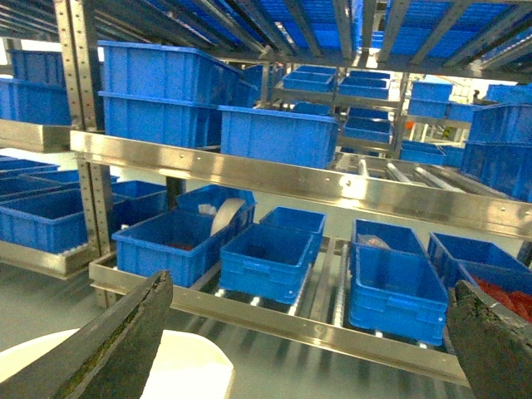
In the left-right direction, the tray at (166, 369) is displaced from the claw by 9.4 cm left.
Measured along the approach axis, the fingertips are short of the tray at (166, 369) by 8.8 cm.
According to the wrist camera, the tray at (166, 369) sits relative to the claw's center line at 17.7 cm down.
